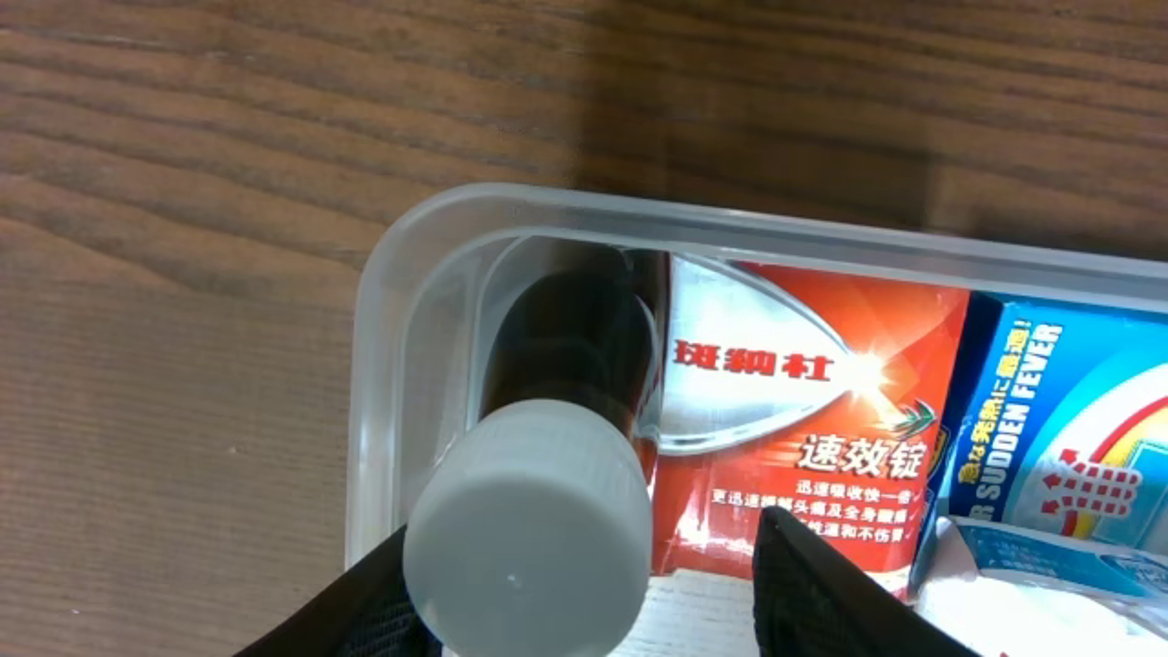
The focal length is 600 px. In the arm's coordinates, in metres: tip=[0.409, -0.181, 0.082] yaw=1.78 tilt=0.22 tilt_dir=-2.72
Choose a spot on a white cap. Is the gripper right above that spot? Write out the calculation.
White cap: at (530, 530)
Where the gripper would land: (599, 369)
Gap right in the image ≈ -0.004 m
Gap up in the image ≈ 0.018 m (measured parallel to the ground, though from here the point appears below the landing spot)
Image right, in the arm's axes = (cos(yaw), sin(yaw)) = (cos(1.78), sin(1.78)) = (-0.208, 0.978)
Image up, in the arm's axes = (-sin(yaw), cos(yaw)) = (-0.978, -0.208)
Move = gap right * image right + gap up * image up = -0.004 * (-0.208, 0.978) + 0.018 * (-0.978, -0.208) = (-0.017, -0.008) m
New position = tip + move = (0.409, -0.181) + (-0.017, -0.008) = (0.392, -0.189) m
Distance to move = sqrt((-0.017)^2 + (-0.008)^2) = 0.019 m
Lined up (within 0.02 m)? 0.019 < 0.02, so yes
